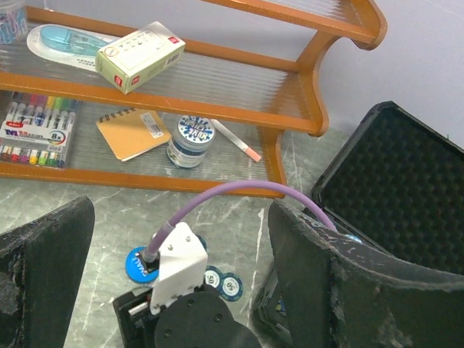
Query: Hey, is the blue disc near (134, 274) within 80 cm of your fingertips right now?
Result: yes
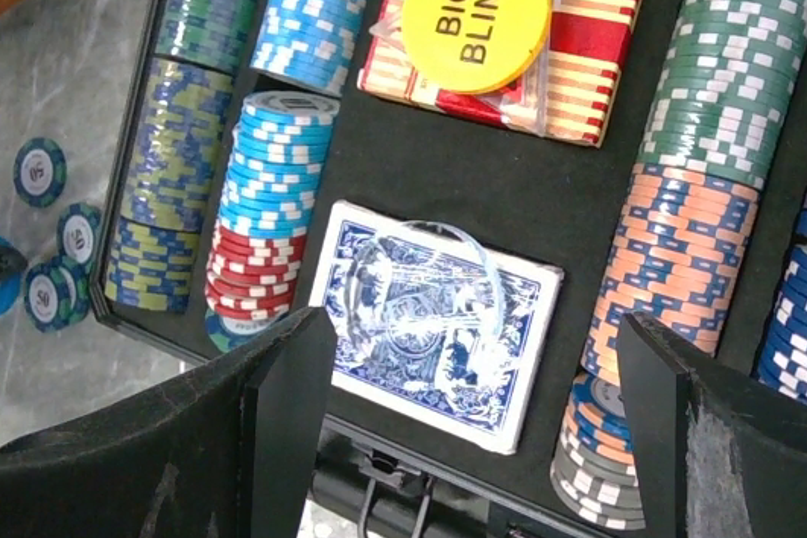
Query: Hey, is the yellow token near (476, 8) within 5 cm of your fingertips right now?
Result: no
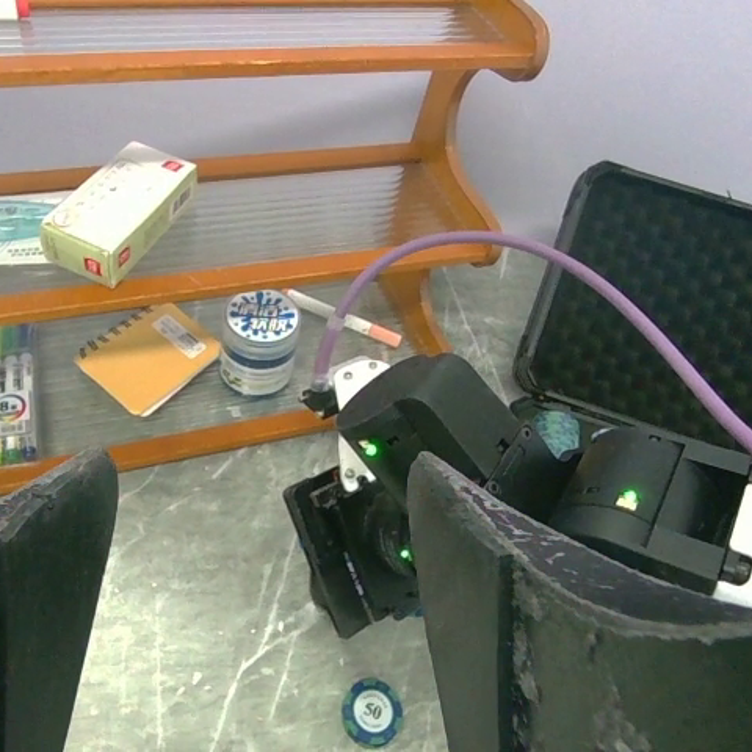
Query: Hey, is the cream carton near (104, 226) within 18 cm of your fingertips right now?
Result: no
